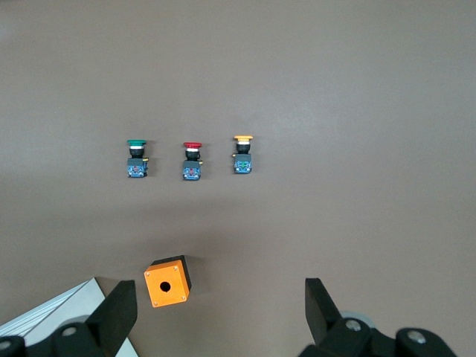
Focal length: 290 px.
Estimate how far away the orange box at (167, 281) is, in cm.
58.7
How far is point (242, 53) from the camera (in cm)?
59.7
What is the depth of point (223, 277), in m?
0.646
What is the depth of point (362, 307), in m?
0.649
